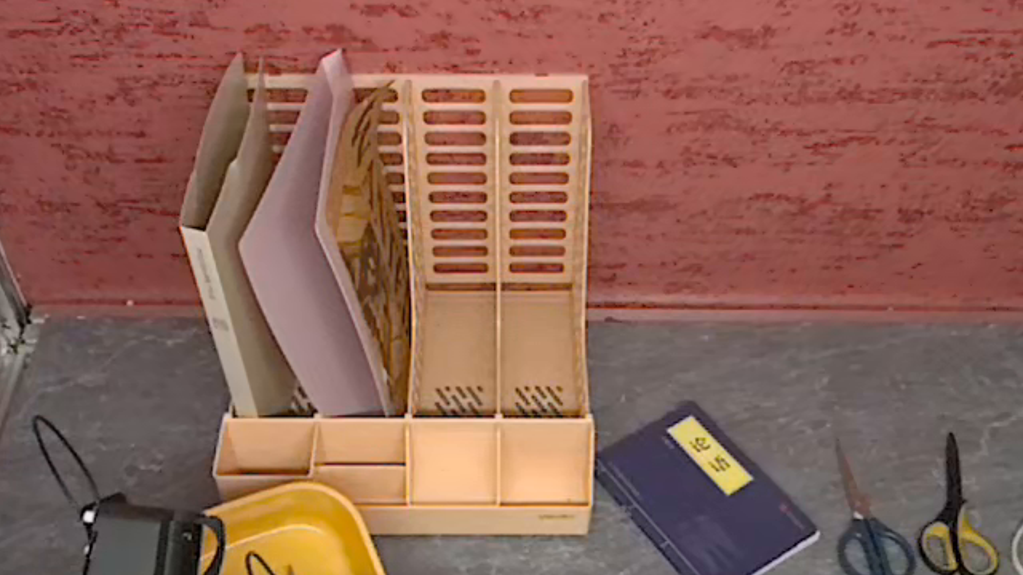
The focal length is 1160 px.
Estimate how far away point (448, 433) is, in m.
1.022
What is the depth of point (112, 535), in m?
0.664
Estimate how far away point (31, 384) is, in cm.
119.3
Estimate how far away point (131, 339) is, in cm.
121.7
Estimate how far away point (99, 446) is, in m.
1.125
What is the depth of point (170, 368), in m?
1.199
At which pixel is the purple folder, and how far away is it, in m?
(285, 249), 0.957 m
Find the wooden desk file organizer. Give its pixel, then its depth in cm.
(489, 430), 102.2 cm
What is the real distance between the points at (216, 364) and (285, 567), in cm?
18.2
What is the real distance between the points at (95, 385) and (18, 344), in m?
0.139
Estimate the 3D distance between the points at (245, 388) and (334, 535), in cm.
15.1
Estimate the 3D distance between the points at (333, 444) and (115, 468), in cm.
23.1
